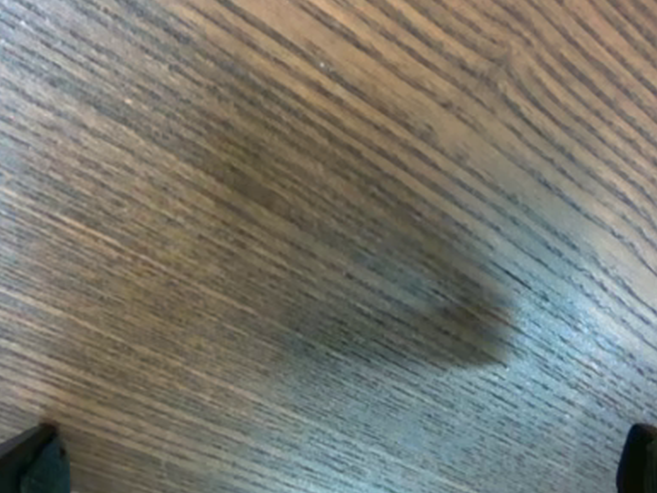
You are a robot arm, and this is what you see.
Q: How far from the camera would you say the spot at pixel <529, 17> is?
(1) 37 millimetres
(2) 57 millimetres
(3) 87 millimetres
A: 3
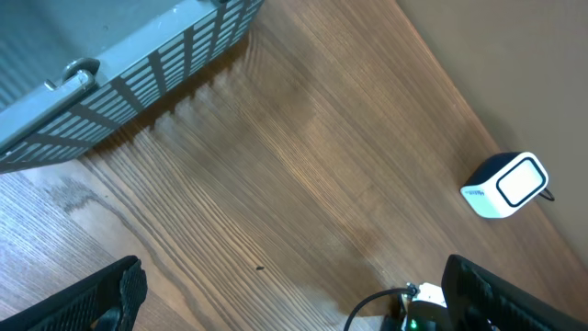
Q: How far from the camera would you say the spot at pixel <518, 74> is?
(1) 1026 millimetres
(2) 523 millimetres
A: 2
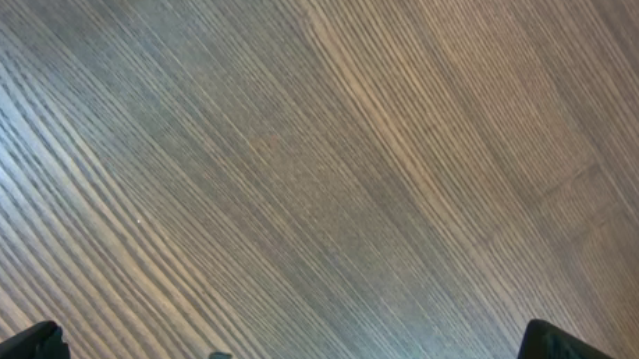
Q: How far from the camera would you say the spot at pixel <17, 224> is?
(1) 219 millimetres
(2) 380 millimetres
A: 1
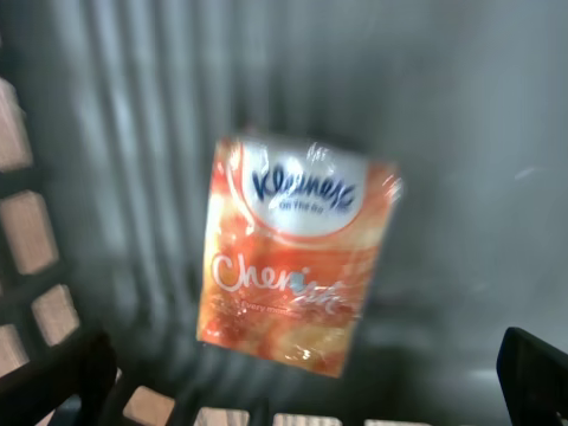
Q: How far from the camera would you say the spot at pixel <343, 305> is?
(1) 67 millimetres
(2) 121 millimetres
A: 2
